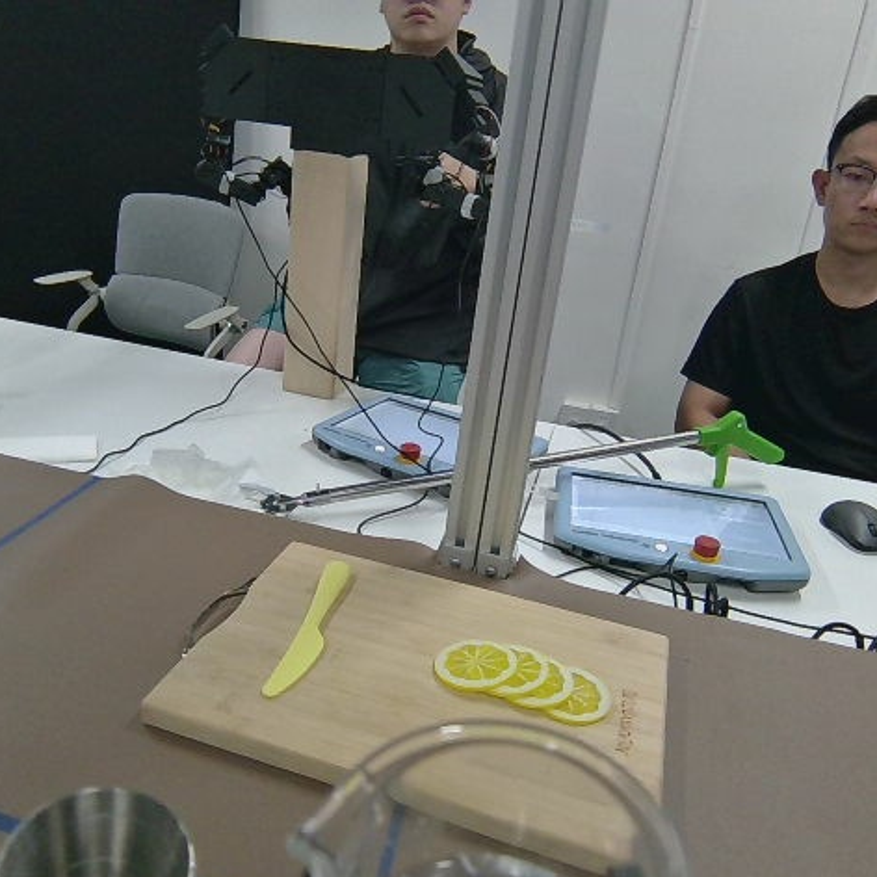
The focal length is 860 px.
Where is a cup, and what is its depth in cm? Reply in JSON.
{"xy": [97, 840], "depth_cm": 25.7}
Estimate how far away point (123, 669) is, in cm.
61.0
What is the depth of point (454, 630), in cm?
66.2
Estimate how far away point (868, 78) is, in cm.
220.4
